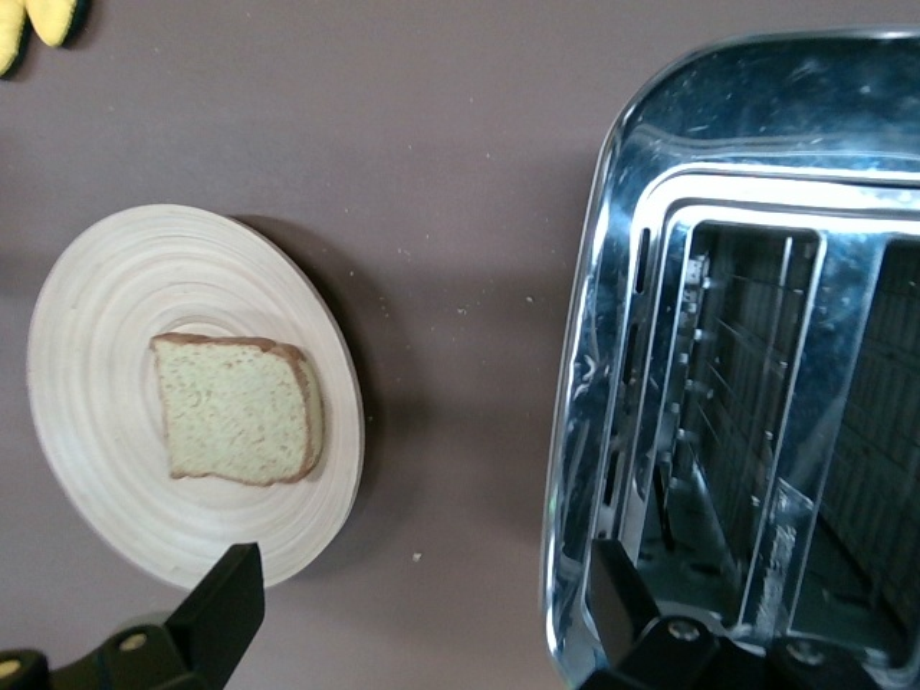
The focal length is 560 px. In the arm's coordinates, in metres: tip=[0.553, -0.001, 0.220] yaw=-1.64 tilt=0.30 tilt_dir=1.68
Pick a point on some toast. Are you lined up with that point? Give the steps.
Toast: pixel (232, 407)
Where the gripper would land: (541, 381)
Offset right in the picture ≈ -0.226 m
Offset up in the picture ≈ -0.027 m
Picture right, in the arm's axes = (cos(yaw), sin(yaw)) = (cos(-1.64), sin(-1.64)) = (-0.069, -0.998)
Picture up, in the arm's axes = (-sin(yaw), cos(yaw)) = (0.998, -0.069)
Move = offset right × picture right + offset up × picture up = -0.226 × (-0.069, -0.998) + (-0.027) × (0.998, -0.069) = (-0.011, 0.227) m
Goal = tip + move = (0.553, -0.001) + (-0.011, 0.227) = (0.542, 0.226) m
Length of the move = √((-0.011)² + 0.227²) = 0.227 m
Lined up (within 0.02 m)? 0.227 ≥ 0.02, so no
